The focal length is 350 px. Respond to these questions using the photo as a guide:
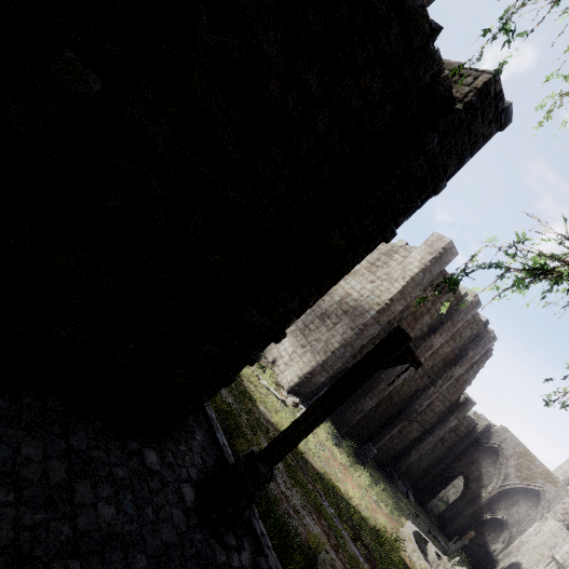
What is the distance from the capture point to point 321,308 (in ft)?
72.7

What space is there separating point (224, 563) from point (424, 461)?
2862 centimetres

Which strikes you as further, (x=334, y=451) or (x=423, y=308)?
(x=423, y=308)

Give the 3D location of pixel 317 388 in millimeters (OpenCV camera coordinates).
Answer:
(2009, 6134, 20502)

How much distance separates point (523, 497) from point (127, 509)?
1377 inches

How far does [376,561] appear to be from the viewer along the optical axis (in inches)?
470

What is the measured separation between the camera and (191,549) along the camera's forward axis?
5.46m

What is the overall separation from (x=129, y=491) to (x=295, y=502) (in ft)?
22.2

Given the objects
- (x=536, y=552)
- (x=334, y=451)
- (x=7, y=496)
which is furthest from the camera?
(x=536, y=552)

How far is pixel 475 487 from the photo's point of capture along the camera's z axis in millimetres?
29376

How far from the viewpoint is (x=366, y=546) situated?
12233 millimetres

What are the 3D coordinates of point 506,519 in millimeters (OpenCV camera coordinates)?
(18210, 19242, 28322)

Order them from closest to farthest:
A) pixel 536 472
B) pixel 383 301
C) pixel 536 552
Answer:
pixel 383 301 < pixel 536 552 < pixel 536 472

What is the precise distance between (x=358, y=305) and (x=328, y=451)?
804 cm

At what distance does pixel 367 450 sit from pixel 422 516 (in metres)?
8.80

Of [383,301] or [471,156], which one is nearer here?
[471,156]

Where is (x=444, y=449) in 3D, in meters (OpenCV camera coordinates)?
(13.63, 14.06, 29.45)

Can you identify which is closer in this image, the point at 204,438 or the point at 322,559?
the point at 204,438

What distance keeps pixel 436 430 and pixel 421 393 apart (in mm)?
5137

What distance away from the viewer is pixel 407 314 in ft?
67.1

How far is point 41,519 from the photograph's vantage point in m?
4.11

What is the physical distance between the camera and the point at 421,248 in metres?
19.4

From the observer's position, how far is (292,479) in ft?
37.8
